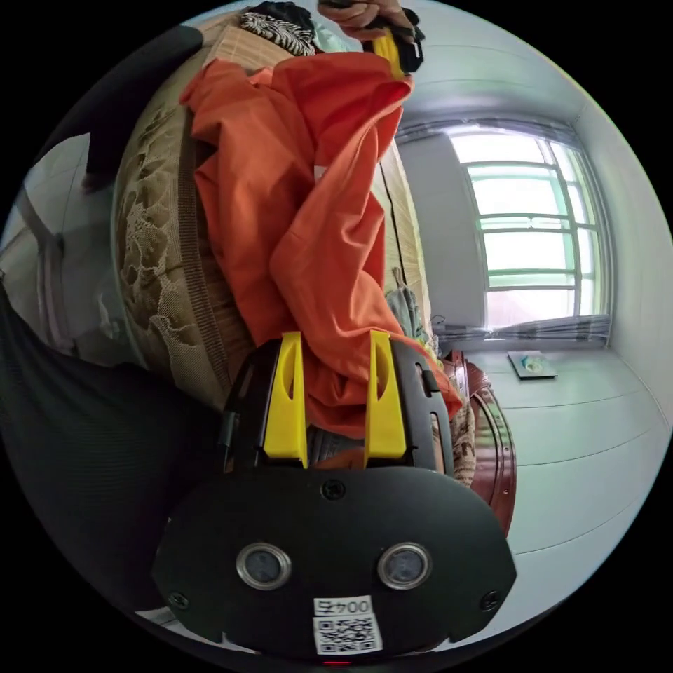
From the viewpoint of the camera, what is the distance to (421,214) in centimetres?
170.4

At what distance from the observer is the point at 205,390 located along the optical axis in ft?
0.471

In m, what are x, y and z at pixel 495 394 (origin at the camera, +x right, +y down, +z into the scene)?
(1.358, 0.452, 1.315)

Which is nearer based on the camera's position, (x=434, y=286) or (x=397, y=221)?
(x=397, y=221)

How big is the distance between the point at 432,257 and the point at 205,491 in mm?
2275

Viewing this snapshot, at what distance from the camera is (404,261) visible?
0.734 meters

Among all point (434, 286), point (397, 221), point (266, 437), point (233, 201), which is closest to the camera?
point (266, 437)

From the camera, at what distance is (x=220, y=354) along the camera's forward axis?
143 mm

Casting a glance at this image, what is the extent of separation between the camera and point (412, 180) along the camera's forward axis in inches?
62.58

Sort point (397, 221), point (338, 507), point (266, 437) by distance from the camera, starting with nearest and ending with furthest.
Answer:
1. point (338, 507)
2. point (266, 437)
3. point (397, 221)

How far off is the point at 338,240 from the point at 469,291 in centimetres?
223.5

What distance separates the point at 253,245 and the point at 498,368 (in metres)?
2.279

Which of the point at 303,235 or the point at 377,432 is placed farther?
the point at 303,235

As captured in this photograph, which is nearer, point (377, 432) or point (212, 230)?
point (377, 432)

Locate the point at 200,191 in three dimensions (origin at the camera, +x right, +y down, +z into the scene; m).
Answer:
(-0.108, -0.118, 0.104)

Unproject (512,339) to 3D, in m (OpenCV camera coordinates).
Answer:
(2.028, -0.020, 1.723)

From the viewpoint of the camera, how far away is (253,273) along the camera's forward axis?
0.143 metres

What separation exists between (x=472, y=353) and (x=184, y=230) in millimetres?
2527

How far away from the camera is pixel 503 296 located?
1711 mm

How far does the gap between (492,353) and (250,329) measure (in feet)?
8.233

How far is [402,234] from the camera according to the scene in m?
0.744

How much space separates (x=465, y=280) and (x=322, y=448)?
2244 millimetres

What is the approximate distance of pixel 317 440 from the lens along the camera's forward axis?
0.203 m
